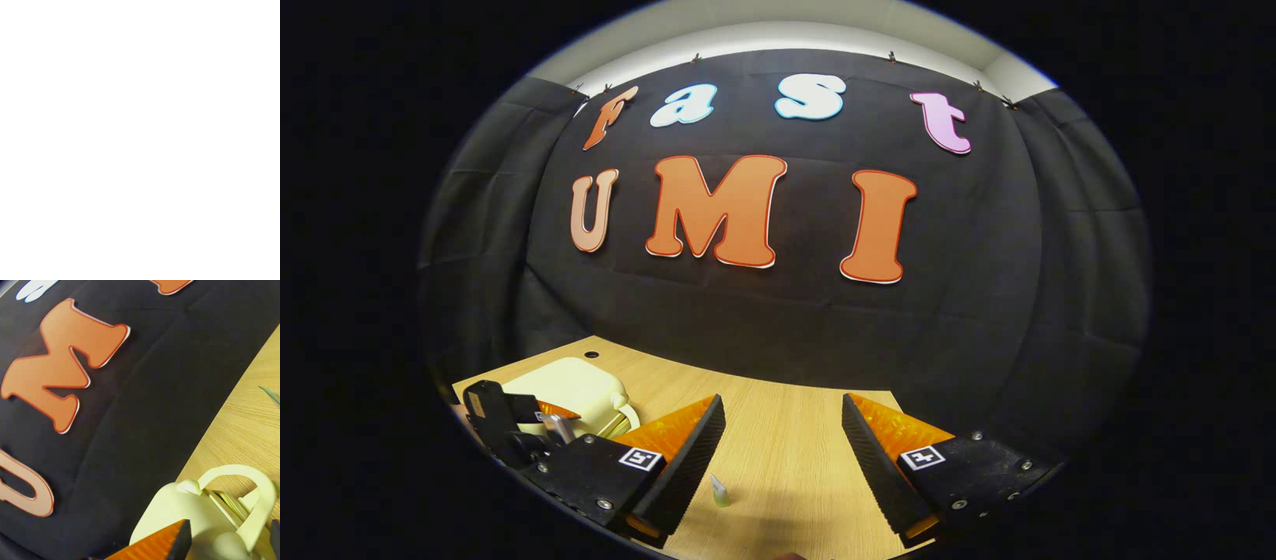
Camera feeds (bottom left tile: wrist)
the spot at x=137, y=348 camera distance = 0.533 m
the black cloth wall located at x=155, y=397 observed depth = 0.579 m
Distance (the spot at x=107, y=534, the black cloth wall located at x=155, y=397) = 0.621 m
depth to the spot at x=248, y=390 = 0.505 m
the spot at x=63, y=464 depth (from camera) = 0.603 m
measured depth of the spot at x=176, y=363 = 0.548 m
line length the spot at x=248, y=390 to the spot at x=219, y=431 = 0.170 m
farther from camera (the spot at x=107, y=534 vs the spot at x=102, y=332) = the spot at x=107, y=534
